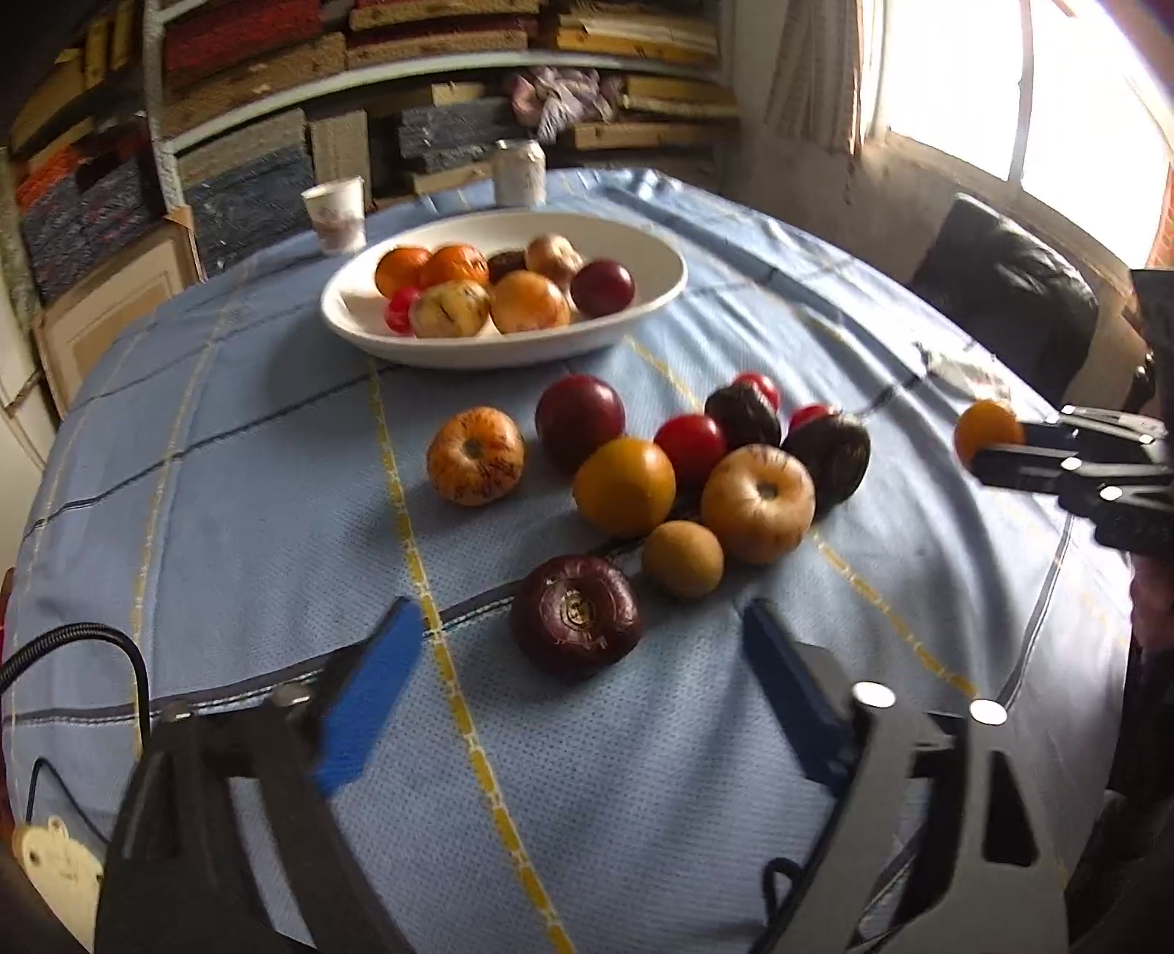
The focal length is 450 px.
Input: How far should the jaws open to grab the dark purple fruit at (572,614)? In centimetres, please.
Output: 4.0 cm
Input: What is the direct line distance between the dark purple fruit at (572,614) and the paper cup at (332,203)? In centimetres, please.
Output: 48.5 cm
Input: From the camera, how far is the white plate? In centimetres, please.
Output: 26.9 cm
